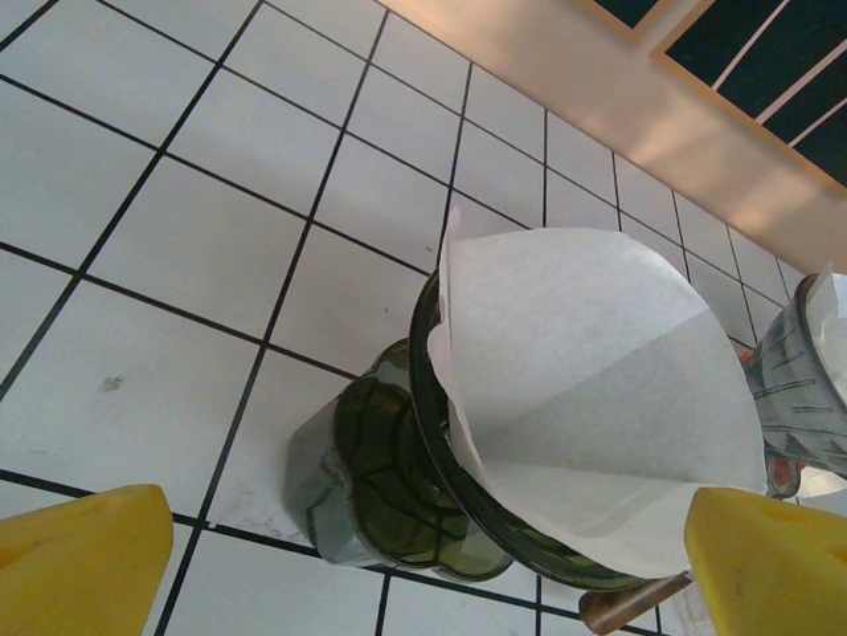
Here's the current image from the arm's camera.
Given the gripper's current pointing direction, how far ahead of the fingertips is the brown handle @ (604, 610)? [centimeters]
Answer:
In the pointing direction, the distance still to close between the jaws and the brown handle @ (604, 610) is 11.0 centimeters.
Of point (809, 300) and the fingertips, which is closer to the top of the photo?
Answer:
Point (809, 300) is closer to the top edge than the fingertips.
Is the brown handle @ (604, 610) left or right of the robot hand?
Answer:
The side of the gripper that the brown handle @ (604, 610) is on is the right.
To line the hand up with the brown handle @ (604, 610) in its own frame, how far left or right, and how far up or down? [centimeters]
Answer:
To line the gripper up with the brown handle @ (604, 610) in its own frame, it should move 9.5 centimeters to the right and 18.6 centimeters down.
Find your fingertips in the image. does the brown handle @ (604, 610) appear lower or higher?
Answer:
The brown handle @ (604, 610) is lower in the image.
